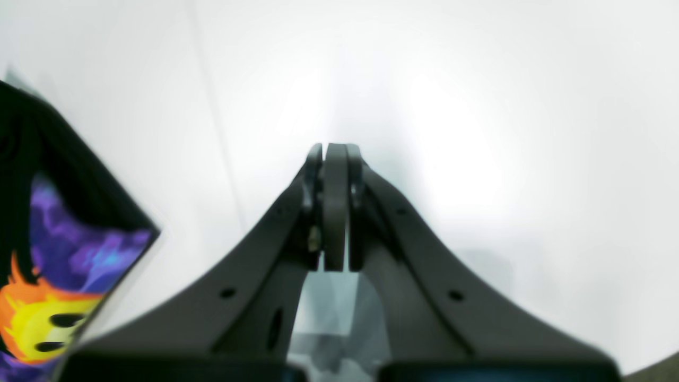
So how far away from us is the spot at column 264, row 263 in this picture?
Around 6.7 cm.
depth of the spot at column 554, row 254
17.0 cm, roughly.
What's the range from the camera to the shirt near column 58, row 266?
Close to 22.3 cm.
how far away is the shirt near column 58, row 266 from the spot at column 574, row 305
36.1 cm or so.
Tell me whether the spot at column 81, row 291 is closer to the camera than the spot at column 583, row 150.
No
